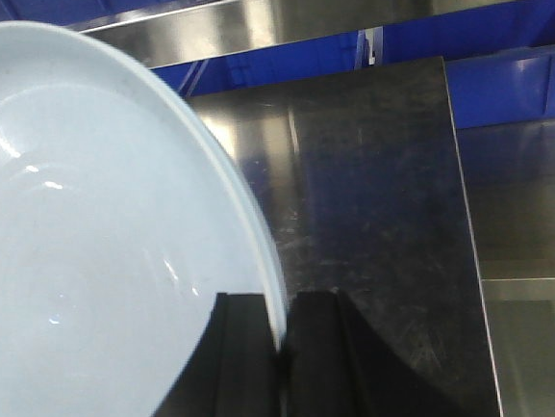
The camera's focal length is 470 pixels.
which is deeper the spot at (36, 48) or the spot at (91, 141)
Tell me briefly.
The spot at (91, 141) is the more distant one.

Work out how far the spot at (486, 74) is from the camera's viewpoint. Tell me briefly.
I'd estimate 0.924 metres.

Tell me the distance between the spot at (87, 273) and the spot at (195, 212). Tell me briefly.
They're about 0.056 metres apart.

How far does the camera sit from the spot at (195, 212)? Tell me briefly.
Roughly 0.153 metres from the viewpoint.

Along the viewing direction, how far away is the spot at (35, 402)? Tell me briefly.
Close to 0.179 metres.

Roughly how far is the spot at (35, 402) from the spot at (414, 207) in the actual scene? Tell me briefly.
~0.280 metres

Roughly how far is the spot at (36, 48) from the spot at (91, 141) in the actual scene? Tell me briefly.
My estimate is 0.036 metres.

